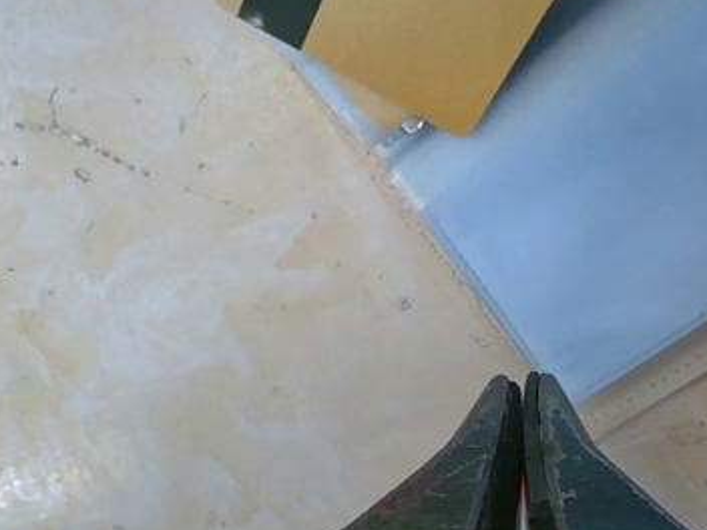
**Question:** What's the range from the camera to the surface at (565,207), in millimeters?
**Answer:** 168

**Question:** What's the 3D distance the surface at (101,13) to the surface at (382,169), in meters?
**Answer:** 0.069

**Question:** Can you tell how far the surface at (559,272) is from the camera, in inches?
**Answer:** 6.7

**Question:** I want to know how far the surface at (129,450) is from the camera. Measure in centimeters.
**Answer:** 22.3

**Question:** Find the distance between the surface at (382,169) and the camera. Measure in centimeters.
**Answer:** 18.8

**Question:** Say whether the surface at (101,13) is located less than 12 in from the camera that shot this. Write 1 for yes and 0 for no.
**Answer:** 1

